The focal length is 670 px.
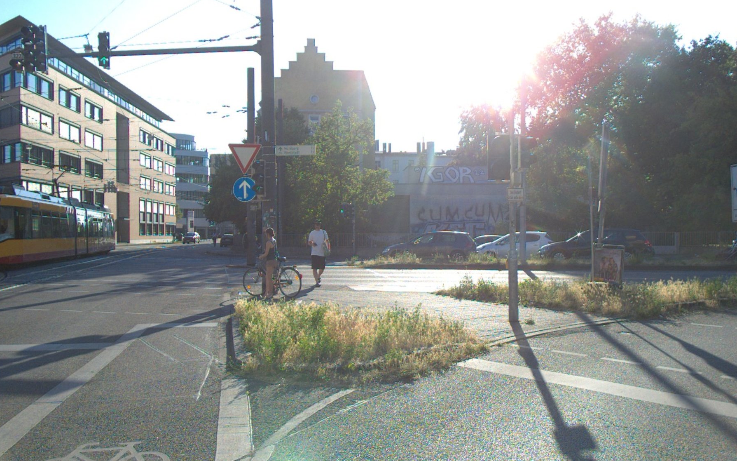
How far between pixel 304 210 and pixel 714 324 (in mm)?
33451

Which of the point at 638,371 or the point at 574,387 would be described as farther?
the point at 638,371

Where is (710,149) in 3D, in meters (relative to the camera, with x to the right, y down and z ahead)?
(20.79, -4.69, 39.96)

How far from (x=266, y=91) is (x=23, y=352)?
7250 cm

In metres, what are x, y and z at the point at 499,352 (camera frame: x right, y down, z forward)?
(1.71, 1.52, 8.67)

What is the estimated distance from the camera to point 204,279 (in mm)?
21242

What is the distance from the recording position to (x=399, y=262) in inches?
1014

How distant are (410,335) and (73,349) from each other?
4.49 m

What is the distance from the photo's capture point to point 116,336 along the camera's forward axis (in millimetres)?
10162

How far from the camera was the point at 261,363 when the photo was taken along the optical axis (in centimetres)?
731

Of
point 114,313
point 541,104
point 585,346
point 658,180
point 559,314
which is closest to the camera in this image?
point 585,346

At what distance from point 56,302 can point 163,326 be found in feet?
16.7

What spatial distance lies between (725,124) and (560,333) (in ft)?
114

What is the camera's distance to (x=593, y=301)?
43.3ft

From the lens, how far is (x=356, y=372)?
7.25m

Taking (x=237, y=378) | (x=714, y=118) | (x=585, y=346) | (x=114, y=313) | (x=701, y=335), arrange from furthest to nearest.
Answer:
1. (x=714, y=118)
2. (x=114, y=313)
3. (x=701, y=335)
4. (x=585, y=346)
5. (x=237, y=378)

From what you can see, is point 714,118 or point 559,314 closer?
point 559,314

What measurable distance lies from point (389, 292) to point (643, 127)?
4139cm

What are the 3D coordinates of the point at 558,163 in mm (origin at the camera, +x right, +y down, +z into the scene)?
(11988, -4013, 41583)

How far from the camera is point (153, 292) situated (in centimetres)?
1745

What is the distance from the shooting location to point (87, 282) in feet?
67.0

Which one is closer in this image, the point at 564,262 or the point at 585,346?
the point at 585,346

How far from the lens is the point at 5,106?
2716 inches
